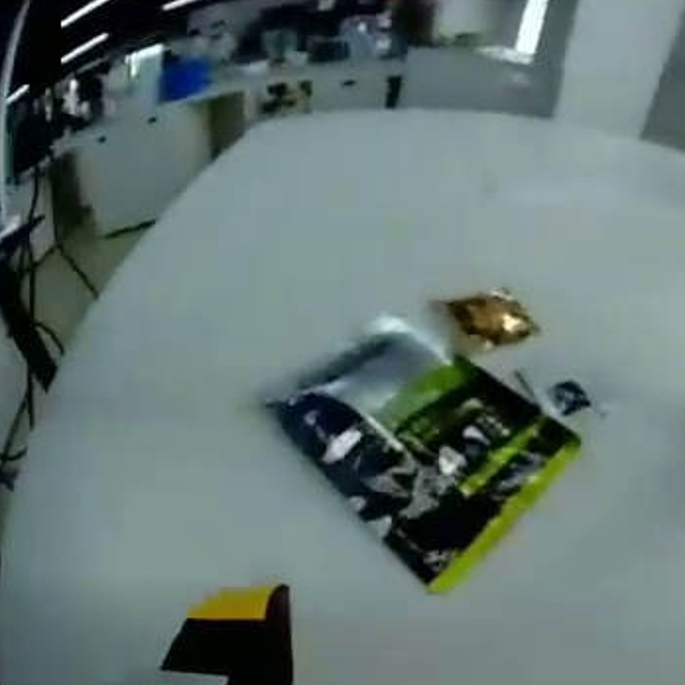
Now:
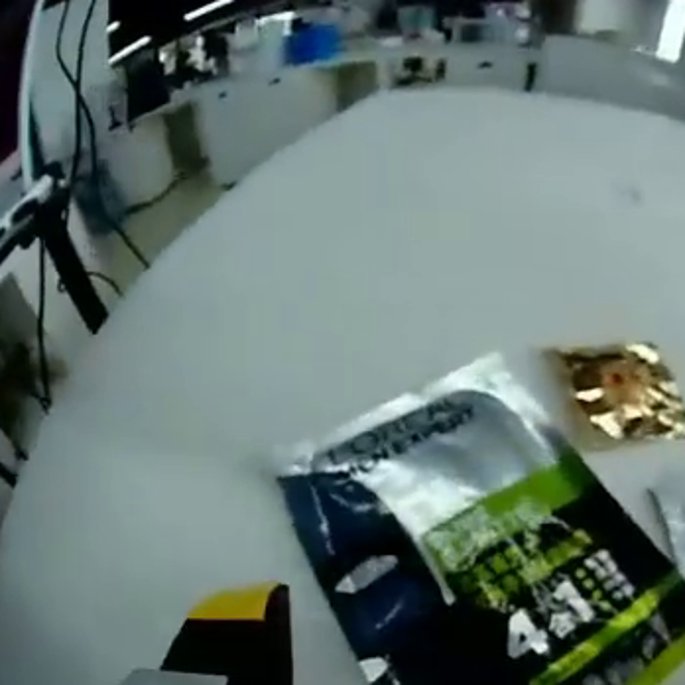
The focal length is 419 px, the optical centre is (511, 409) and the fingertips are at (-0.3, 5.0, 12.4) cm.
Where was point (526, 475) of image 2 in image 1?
[433, 372]
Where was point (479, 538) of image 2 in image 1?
[410, 410]
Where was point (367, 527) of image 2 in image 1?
[336, 417]
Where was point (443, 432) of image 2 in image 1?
[373, 357]
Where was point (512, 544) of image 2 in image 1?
[432, 410]
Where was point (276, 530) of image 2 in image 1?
[268, 436]
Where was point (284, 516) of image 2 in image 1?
[273, 425]
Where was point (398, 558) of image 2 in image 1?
[361, 432]
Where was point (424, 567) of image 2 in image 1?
[378, 433]
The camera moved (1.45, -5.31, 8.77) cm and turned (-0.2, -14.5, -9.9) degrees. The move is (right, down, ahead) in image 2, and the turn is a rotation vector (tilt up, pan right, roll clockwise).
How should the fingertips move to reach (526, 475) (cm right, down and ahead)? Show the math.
Same point in image 1: (433, 372)
Lens distortion: small
With the camera's turn undone = (433, 372) rotated by (0.2, 14.5, 9.9) degrees = (547, 367)
Shift in y = 367 - 475 = -108 px
Pixels from centre = 367 - 409 = -42 px
Depth = (focal length · move down - pixels from centre · move ahead) / shift = (419 · (-5.31) - (-42) · 8.77) / (-108) = (-2224.89 - (-368.34)) / (-108) = -1856.55 / (-108) = 17.2 cm
Right of the camera = (x - centre x) · depth / focal length = (526 - 511) · 17.2 / 419 = 0.6 cm
Down from the camera = (y - centre y) · depth / focal length = (475 - 409) · 17.2 / 419 = 2.7 cm
Offset = (right, down, depth) - fingertips = (0.6, 2.7, 17.2) - (-0.3, 5.0, 12.4) = (0.9, -2.3, 4.8) cm
Between the fingers? no
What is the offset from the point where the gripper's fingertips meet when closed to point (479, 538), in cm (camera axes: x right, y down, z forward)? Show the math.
Same point in image 1: (410, 410)
Lens distortion: small
With the camera's turn undone = (410, 410) rotated by (0.2, 14.5, 9.9) degrees = (519, 401)
Shift in y = 401 - 538 = -137 px
Pixels from centre = 401 - 409 = -8 px
Depth = (focal length · move down - pixels from centre · move ahead) / shift = (419 · (-5.31) - (-8) · 8.77) / (-137) = (-2224.89 - (-70.16)) / (-137) = -2154.73 / (-137) = 15.7 cm
Right of the camera ≈ -1.3 cm
Down from the camera ≈ 5.0 cm
Offset = (right, down, depth) - fingertips = (-1.3, 5.0, 15.7) - (-0.3, 5.0, 12.4) = (-1.0, 0.0, 3.3) cm
Between the fingers? no
